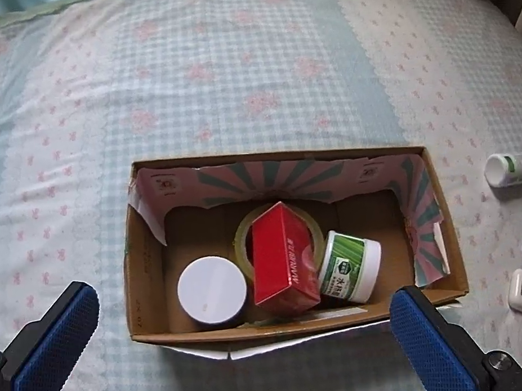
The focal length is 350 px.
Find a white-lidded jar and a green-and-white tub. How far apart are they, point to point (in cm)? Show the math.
White-lidded jar: pixel (212, 288), depth ~ 33.1 cm
Green-and-white tub: pixel (349, 265), depth ~ 31.9 cm
Gap in the image plane ~ 13.5 cm
Depth gap = 33.1 - 31.9 = 1.2 cm
Distance = sqrt(gap in the image plane**2 + depth gap**2) = sqrt(13.5**2 + 1.2**2) = 13.6 cm
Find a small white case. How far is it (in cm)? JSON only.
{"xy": [518, 288], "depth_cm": 34.5}
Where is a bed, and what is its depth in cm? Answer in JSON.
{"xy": [188, 80], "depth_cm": 50.4}
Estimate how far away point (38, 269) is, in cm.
37.6
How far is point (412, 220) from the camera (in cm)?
37.6
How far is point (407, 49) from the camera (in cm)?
54.0
